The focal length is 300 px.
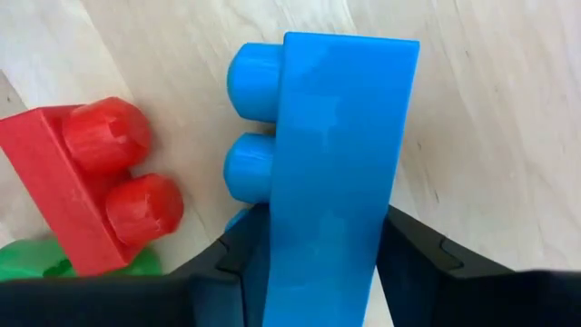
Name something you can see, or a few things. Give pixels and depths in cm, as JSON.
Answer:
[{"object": "small red block", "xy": [86, 172], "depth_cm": 10.5}, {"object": "blue block", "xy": [336, 154], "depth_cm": 8.7}]

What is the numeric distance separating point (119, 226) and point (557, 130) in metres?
0.179

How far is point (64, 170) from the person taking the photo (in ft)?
0.331

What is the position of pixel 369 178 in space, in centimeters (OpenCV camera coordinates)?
(2.3, 0.4, 8.8)

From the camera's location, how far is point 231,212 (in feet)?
0.443

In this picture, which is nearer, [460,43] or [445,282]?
[445,282]

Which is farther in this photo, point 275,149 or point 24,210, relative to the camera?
point 24,210

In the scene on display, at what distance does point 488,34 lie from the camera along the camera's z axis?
0.111m

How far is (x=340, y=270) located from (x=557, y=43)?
0.119m

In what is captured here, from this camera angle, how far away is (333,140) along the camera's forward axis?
0.086 metres

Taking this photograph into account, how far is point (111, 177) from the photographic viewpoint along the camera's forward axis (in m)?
0.113

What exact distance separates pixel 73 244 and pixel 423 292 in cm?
11.9

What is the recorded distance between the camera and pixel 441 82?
11.6 centimetres

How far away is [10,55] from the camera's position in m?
0.120

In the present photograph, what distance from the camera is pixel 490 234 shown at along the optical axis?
0.436 feet

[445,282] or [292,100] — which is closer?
[445,282]

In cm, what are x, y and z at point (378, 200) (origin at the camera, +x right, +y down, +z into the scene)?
(2.6, 1.1, 9.0)

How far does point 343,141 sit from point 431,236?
1.38 inches
